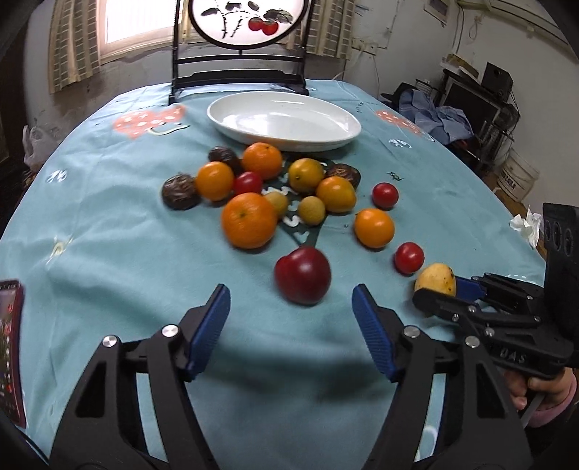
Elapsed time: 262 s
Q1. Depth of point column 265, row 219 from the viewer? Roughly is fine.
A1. around 7 inches

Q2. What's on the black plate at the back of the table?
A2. The plate at the back of the table is white, not black, and it is empty.

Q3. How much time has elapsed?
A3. 262 seconds have elapsed.

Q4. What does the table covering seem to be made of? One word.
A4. Fabric

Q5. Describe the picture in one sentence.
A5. Black gripper fingers reach over a table with a blue-green covering, where orange, dark red and brown round items lie scattered in front of an empty plate.

